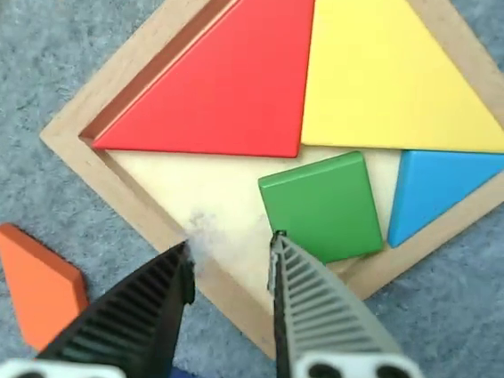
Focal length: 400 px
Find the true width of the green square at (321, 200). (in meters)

0.035

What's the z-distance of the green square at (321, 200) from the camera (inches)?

5.3

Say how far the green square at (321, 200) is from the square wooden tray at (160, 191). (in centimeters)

5.6

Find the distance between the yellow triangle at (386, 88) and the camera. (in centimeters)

12.3

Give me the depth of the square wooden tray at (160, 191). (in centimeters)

14.4

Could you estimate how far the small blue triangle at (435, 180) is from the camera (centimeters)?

13.1

